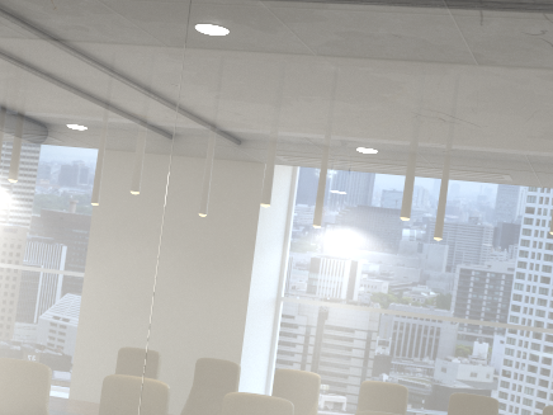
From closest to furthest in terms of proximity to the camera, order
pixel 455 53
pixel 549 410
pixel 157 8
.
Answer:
pixel 549 410 < pixel 455 53 < pixel 157 8

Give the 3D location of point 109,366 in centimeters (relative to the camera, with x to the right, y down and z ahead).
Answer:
(-75, 71, 505)

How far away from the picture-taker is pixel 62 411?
509 centimetres

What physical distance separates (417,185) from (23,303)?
1.90 metres

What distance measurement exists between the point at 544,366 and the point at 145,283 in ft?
5.87

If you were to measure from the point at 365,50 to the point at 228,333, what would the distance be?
1.35 meters

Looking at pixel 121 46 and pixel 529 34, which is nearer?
pixel 529 34

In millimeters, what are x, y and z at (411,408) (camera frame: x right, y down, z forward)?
(561, 832, 4607)

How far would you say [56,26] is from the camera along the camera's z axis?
5.34m

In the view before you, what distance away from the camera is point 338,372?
15.5 ft

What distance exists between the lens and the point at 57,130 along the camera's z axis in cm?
527

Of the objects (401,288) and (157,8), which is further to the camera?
(157,8)

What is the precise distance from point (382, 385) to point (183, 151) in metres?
1.37

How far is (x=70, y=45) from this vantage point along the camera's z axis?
5306 millimetres

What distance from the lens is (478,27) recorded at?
4731 millimetres

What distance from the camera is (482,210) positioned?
4.63 meters

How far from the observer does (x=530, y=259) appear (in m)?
4.54

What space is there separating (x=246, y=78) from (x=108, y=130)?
2.27ft

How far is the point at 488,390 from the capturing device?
4.52 meters

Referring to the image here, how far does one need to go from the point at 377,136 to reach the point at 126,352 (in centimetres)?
147

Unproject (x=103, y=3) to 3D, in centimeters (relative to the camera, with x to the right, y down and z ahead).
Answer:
(-79, -93, 528)

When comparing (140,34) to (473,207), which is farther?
(140,34)

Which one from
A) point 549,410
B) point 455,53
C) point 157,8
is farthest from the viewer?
point 157,8
